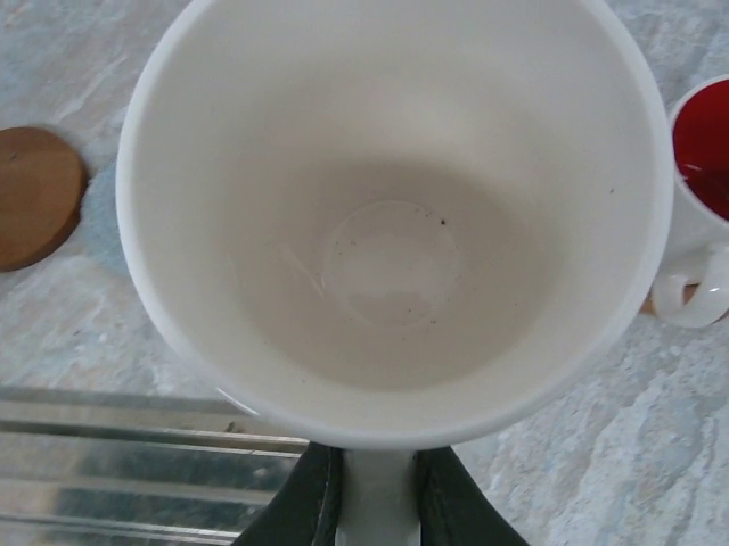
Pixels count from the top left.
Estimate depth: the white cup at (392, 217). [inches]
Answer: Roughly 6.3 in from the viewpoint.
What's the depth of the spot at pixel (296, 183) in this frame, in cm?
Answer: I'd estimate 11.2 cm.
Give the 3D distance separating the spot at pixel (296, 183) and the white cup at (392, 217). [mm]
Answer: I get 54 mm.
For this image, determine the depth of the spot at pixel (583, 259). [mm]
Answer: Close to 79 mm.
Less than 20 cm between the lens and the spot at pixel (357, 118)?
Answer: yes
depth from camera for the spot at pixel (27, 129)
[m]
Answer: Its depth is about 0.323 m.
